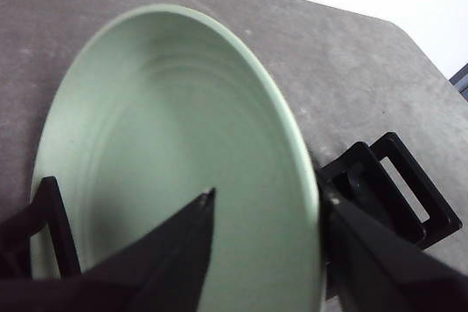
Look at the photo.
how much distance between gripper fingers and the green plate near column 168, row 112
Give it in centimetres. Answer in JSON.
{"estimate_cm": 8.9}
